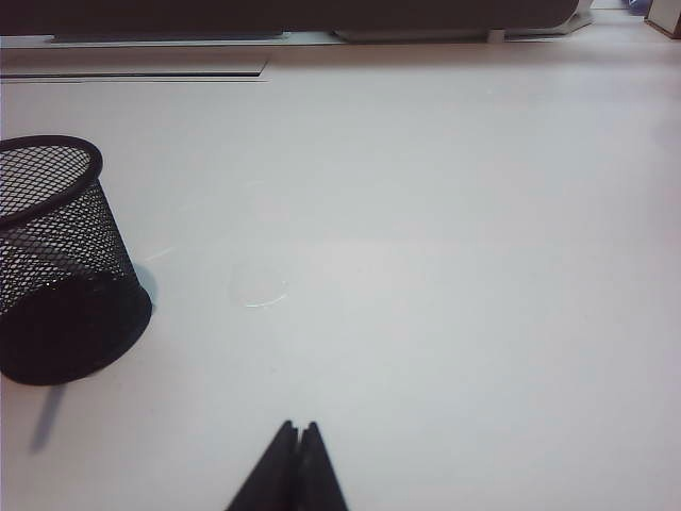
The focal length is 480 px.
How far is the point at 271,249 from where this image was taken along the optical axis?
335 mm

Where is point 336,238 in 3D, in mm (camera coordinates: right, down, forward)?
(-7, -11, 343)

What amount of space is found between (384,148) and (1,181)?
30.0 cm

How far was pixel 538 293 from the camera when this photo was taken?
29.5 centimetres

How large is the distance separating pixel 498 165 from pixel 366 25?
1.317 ft

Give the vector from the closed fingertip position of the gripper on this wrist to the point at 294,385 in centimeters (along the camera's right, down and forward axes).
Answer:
(-1.8, 3.0, 15.0)

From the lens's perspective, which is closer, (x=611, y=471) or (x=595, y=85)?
(x=611, y=471)

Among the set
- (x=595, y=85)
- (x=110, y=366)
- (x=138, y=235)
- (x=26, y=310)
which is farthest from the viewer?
(x=595, y=85)

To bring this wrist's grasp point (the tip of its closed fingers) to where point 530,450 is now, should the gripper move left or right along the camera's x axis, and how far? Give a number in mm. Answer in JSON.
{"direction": "right", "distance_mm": 90}

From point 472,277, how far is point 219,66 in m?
0.51

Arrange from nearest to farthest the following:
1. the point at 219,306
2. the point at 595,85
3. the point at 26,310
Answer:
1. the point at 26,310
2. the point at 219,306
3. the point at 595,85

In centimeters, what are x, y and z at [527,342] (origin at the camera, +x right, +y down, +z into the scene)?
(9.8, 4.8, 26.5)

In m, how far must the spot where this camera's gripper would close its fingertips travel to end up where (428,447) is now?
0.14

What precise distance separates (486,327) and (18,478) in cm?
23.8

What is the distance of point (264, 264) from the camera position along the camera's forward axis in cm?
32.2

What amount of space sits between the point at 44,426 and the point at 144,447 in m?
0.05

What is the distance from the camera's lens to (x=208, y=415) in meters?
0.23

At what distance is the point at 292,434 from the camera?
0.703ft

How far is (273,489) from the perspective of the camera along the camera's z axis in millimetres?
79

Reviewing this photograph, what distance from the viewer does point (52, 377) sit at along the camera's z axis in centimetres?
24.9

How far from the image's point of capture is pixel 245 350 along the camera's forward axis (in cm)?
26.4

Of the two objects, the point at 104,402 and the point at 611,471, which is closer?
the point at 611,471

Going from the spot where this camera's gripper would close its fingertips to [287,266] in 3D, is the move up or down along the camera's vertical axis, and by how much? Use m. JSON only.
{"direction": "up", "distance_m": 0.029}

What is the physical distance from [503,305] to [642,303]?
0.08 metres

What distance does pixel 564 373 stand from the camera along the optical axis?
0.814 ft

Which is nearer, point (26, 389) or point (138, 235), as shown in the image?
point (26, 389)

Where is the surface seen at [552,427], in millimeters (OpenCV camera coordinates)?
(95, 80, 225)
